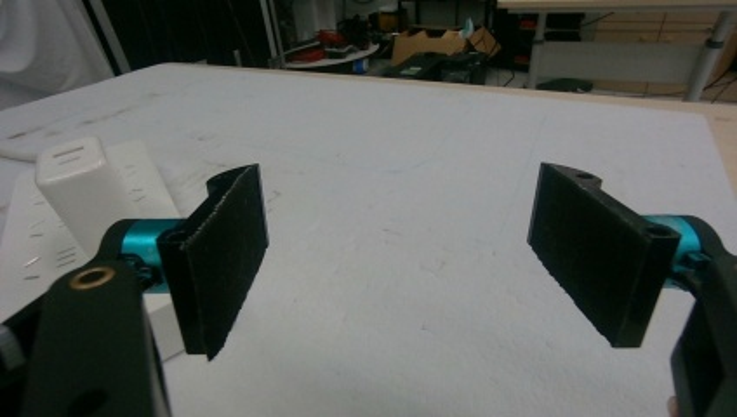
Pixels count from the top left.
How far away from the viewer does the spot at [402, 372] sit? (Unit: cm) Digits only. 15.7
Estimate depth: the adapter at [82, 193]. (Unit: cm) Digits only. 16.6
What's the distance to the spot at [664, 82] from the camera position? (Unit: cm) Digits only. 151.3
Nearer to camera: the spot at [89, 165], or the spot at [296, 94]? spot at [89, 165]
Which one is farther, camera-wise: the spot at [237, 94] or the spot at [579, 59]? spot at [579, 59]
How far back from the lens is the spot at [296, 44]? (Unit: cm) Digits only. 332.2
